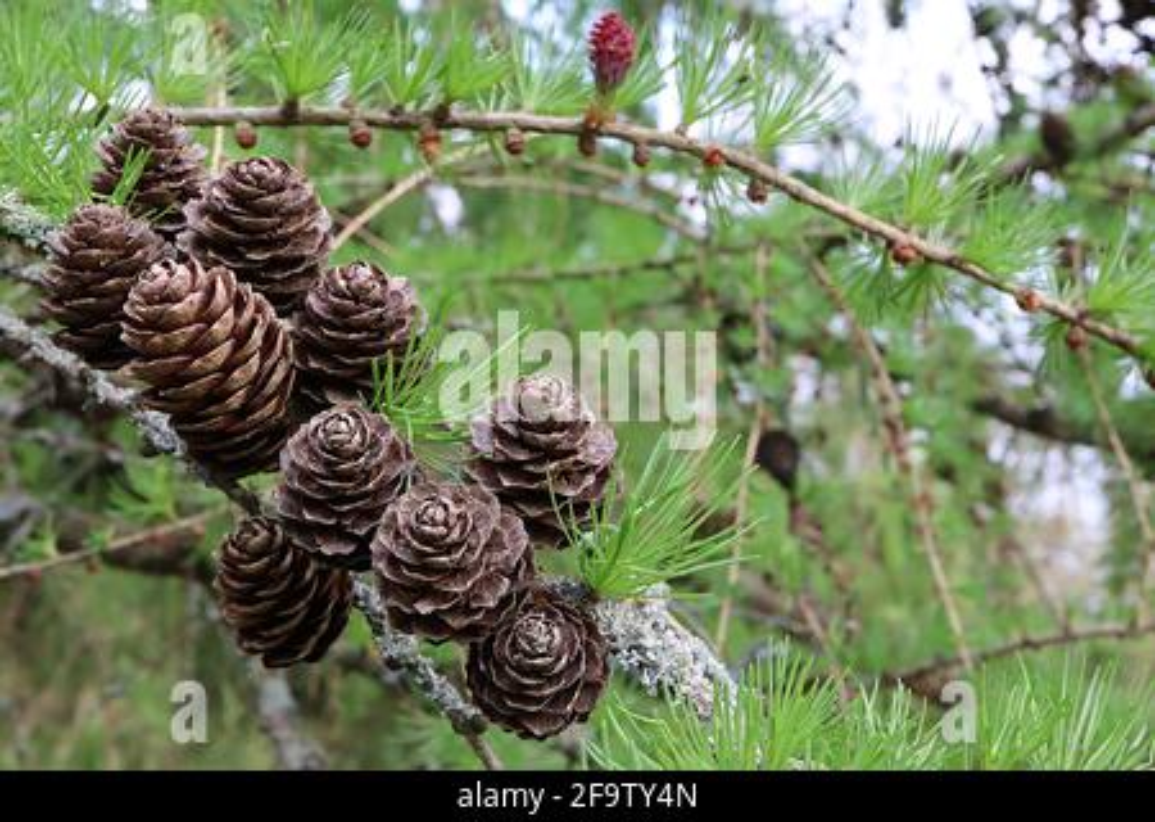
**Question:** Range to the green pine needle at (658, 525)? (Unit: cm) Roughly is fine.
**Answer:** Roughly 30cm.

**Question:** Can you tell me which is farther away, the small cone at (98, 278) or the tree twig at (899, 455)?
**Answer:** The tree twig.

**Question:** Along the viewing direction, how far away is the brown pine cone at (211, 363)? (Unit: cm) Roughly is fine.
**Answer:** Roughly 30cm.

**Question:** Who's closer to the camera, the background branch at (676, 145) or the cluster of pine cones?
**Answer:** The cluster of pine cones.

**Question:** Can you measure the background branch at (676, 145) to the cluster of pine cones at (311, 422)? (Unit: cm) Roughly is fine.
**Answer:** Roughly 12cm.

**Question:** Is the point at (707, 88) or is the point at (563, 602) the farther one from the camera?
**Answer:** The point at (707, 88).

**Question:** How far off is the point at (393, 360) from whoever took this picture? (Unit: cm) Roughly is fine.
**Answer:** Roughly 31cm.

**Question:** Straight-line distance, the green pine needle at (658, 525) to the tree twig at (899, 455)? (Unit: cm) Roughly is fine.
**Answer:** Roughly 23cm.

